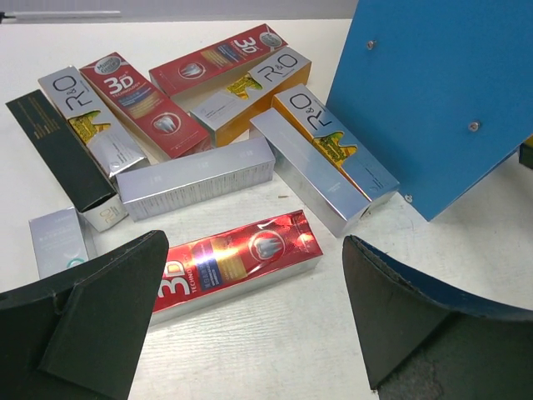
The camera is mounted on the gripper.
**Would a person facing the camera need to reach to their left to get the silver toothpaste box located at column 161, row 187?**
no

**Suppose the black box located at column 92, row 193 gets bumped rightward in the photo. Does that move it toward the centre?**
yes

